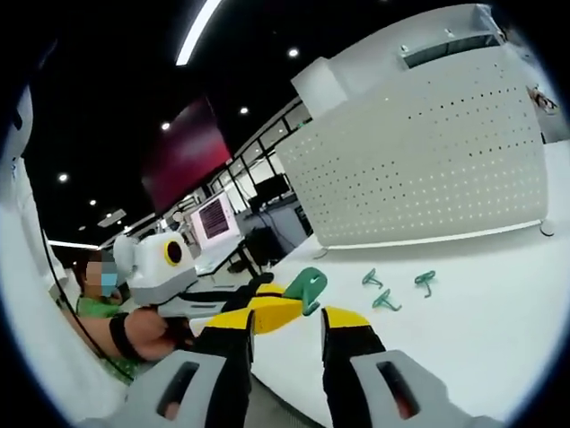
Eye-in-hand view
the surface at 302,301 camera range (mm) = 140
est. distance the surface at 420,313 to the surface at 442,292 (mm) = 58
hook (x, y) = 309,288
